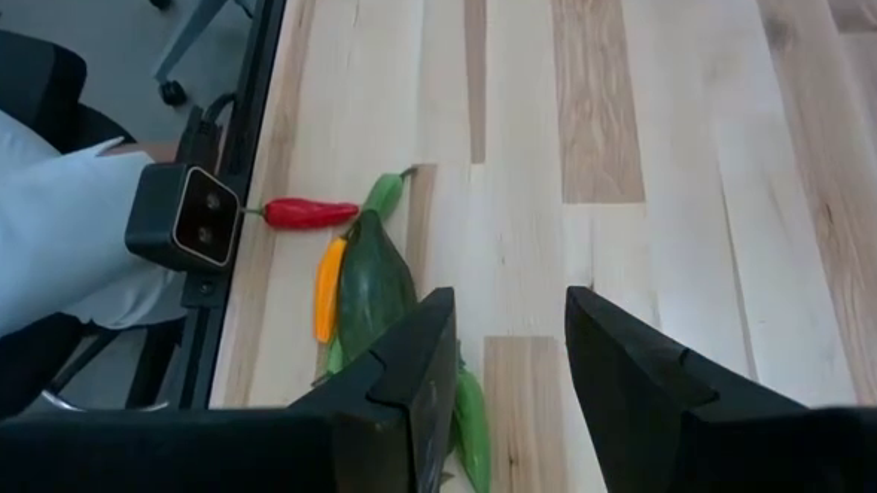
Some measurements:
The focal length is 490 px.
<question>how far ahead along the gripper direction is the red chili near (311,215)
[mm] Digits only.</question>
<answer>159</answer>
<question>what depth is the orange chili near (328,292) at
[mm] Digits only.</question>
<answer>246</answer>
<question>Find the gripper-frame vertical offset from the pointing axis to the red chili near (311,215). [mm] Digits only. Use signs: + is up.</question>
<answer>-33</answer>
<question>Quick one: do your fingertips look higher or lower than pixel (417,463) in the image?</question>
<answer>higher</answer>
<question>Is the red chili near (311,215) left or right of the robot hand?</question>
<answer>left</answer>
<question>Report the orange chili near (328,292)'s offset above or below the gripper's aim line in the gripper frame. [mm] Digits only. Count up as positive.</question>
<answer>-62</answer>
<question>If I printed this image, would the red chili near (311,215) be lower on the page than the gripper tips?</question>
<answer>no</answer>
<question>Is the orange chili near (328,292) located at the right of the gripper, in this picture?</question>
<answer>no</answer>
